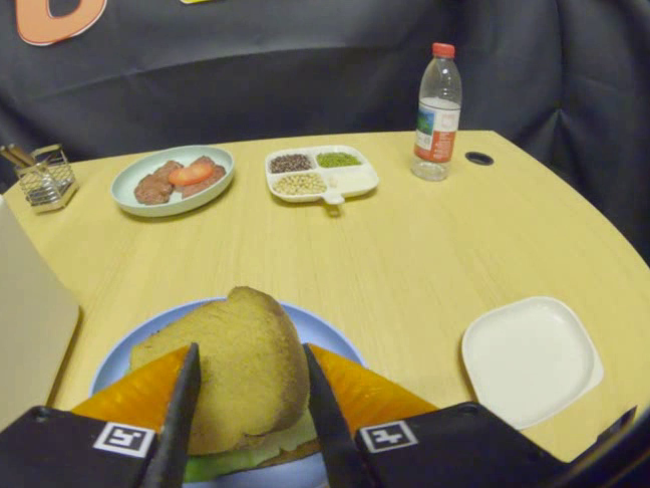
The depth of the surface at (210, 439) is 0.104 metres.
Measured from the camera, the surface at (183, 246) is 0.354 metres away.
The camera's distance to the surface at (90, 247) comes out to 0.337 metres.
